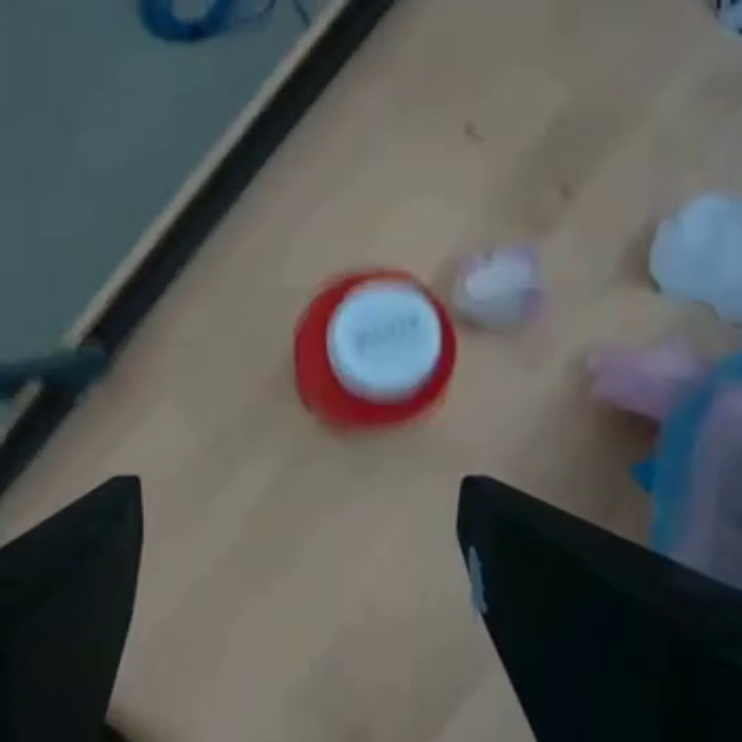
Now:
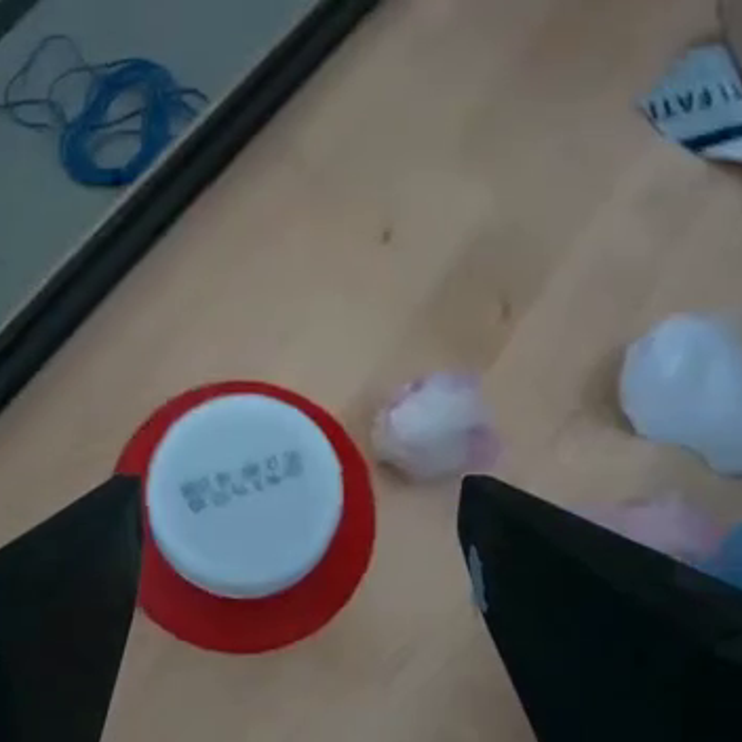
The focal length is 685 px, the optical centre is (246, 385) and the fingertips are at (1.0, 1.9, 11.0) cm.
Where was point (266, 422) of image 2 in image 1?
[400, 301]
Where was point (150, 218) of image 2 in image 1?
[280, 126]
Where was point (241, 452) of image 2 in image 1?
[386, 316]
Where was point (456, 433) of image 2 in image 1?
[516, 293]
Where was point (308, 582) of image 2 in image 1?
[416, 391]
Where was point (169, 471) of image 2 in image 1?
[346, 327]
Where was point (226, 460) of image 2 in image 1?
[378, 321]
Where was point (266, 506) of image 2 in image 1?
[397, 349]
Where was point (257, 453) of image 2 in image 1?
[394, 317]
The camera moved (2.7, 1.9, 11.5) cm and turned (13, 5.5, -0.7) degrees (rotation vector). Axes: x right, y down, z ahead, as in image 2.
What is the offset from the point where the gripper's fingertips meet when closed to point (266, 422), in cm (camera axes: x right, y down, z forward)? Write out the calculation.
Match in image 1: (400, 301)
Lens distortion: small
Corrected for the turn = (400, 301) rotated by (-13, -5.5, 0.7) degrees = (332, 459)
Disparity in x = 332 − 266 = 66 px
Pixels from centre = 332 − 246 = 86 px
Depth = (focal length × move right − pixels from centre × move ahead) / disparity = (685 × 2.7 − 86 × 11.5) / 66 = (1849.5 − 989) / 66 = 860.5 / 66 = 13.0 cm
Right of the camera = (x − centre x) × depth / focal length = (266 − 246) × 13.0 / 685 = 0.4 cm
Down from the camera = (y − centre y) × depth / focal length = (422 − 385) × 13.0 / 685 = 0.7 cm
From the fingertips = (right, down, depth) − fingertips = (0.4, 0.7, 13.0) − (1.0, 1.9, 11.0) = (-0.6, -1.2, 2.0) cm
Between the fingers? no
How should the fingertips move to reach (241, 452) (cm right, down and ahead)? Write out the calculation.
Match in image 1: (386, 316)
Lens distortion: small
Corrected for the turn = (386, 316) rotated by (-13, -5.5, 0.7) degrees = (319, 473)
Disparity in x = 319 − 241 = 78 px
Pixels from centre = 319 − 246 = 73 px
Depth = (focal length × move right − pixels from centre × move ahead) / disparity = (685 × 2.7 − 73 × 11.5) / 78 = (1849.5 − 839.5) / 78 = 1010 / 78 = 12.9 cm
Right of the camera = (x − centre x) × depth / focal length = (241 − 246) × 12.9 / 685 = -0.1 cm
Down from the camera = (y − centre y) × depth / focal length = (452 − 385) × 12.9 / 685 = 1.3 cm
From the fingertips = (right, down, depth) − fingertips = (-0.1, 1.3, 12.9) − (1.0, 1.9, 11.0) = (-1.1, -0.6, 1.9) cm
Between the fingers? no
